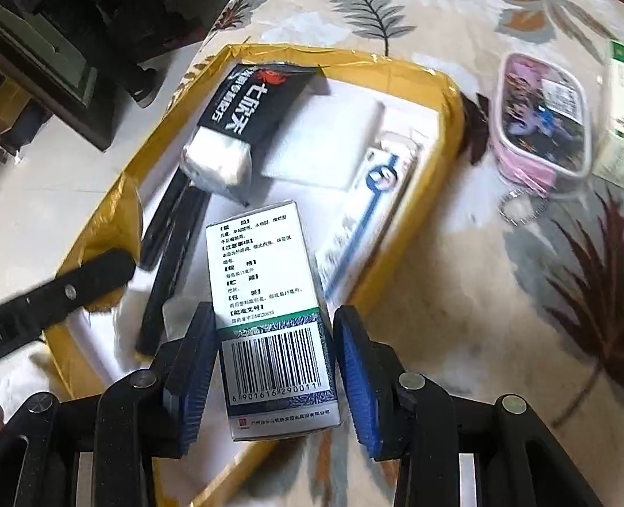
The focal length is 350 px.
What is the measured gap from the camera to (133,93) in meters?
1.24

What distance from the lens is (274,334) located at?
10.6cm

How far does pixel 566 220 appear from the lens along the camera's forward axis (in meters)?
0.17

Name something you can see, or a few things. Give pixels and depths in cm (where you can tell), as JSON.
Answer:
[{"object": "barcode", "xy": [277, 363], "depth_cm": 10.3}, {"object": "pink clear pouch", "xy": [543, 119]}]

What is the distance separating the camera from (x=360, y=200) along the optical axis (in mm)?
206

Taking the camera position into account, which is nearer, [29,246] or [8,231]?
[29,246]

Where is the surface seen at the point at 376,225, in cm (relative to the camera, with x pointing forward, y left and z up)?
(19.8, -3.6, 1.6)

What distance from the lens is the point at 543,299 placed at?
16.8 centimetres

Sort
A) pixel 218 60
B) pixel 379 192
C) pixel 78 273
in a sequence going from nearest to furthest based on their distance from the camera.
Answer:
pixel 78 273
pixel 379 192
pixel 218 60

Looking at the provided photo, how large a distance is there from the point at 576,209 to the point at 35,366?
405mm

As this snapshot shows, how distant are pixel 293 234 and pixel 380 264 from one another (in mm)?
65

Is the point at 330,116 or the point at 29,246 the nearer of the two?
the point at 330,116

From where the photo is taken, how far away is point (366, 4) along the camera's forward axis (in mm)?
303

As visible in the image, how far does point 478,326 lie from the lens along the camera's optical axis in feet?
0.58

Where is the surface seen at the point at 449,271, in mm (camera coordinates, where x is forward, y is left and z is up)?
(193, -79, -11)

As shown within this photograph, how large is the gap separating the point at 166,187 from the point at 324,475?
0.24 metres

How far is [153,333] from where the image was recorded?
0.23 meters

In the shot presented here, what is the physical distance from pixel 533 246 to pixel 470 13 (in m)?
0.23
